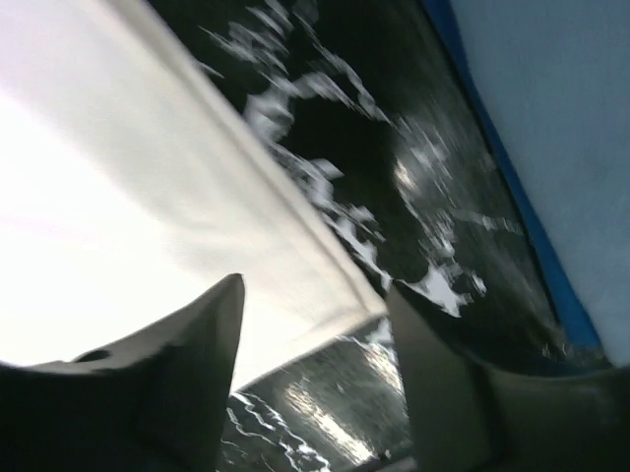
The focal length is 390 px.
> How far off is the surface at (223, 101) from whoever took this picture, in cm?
about 15.1 cm
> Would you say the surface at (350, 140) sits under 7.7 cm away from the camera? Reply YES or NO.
NO
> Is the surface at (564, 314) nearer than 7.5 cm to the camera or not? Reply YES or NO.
NO
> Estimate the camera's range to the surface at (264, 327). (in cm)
about 20.3 cm
